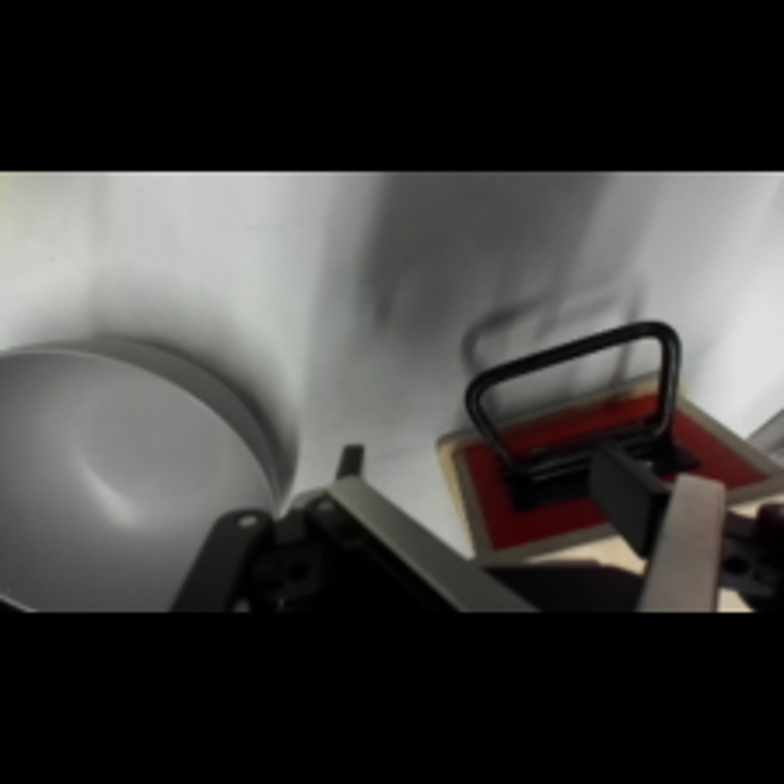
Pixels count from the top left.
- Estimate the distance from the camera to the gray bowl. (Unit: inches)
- about 11 inches
